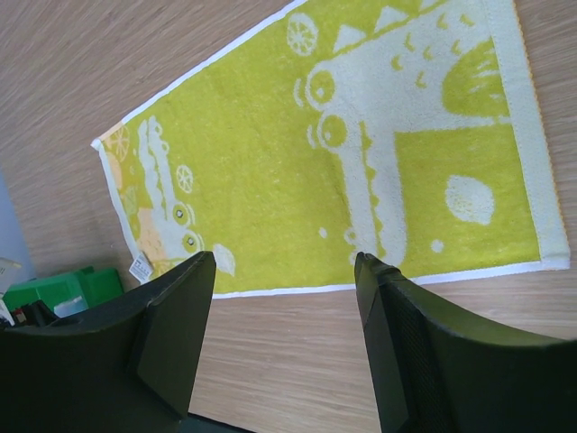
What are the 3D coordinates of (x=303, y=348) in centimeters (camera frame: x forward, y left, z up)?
(36.6, -1.4, -13.7)

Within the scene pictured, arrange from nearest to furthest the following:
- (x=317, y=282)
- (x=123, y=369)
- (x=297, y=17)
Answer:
1. (x=123, y=369)
2. (x=297, y=17)
3. (x=317, y=282)

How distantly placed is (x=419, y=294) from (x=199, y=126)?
0.326 metres

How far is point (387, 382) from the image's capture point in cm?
10.2

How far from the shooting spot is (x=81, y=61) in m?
0.465

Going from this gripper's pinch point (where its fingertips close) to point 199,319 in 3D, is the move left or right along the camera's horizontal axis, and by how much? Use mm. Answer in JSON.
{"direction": "left", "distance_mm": 29}

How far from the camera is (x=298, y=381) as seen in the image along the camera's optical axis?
0.380 meters

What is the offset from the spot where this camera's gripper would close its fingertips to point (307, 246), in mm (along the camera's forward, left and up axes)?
(182, -20, -11)

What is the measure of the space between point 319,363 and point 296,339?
0.110 feet

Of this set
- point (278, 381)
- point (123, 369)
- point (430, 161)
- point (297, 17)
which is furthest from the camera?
point (278, 381)

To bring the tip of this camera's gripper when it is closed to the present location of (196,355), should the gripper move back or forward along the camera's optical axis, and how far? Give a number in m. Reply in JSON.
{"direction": "back", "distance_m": 0.031}

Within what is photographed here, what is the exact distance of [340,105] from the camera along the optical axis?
28.0 cm

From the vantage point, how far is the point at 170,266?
46.0 centimetres

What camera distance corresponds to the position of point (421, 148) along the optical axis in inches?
9.98

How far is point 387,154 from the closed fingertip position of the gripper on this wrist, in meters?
0.156

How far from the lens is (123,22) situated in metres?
0.402

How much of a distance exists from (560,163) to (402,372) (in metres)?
0.199

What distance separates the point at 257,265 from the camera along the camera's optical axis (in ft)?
1.220

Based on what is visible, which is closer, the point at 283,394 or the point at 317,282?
the point at 317,282

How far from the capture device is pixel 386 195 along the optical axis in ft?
0.910

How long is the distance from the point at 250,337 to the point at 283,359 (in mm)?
47

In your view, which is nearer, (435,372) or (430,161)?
(435,372)

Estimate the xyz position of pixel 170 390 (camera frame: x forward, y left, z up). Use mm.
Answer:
(96, 32, -47)

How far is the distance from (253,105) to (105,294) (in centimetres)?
37.4

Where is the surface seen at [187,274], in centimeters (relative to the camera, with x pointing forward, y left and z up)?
(10.9, 3.2, -1.8)

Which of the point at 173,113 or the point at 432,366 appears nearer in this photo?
the point at 432,366

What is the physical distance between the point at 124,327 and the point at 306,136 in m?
0.255
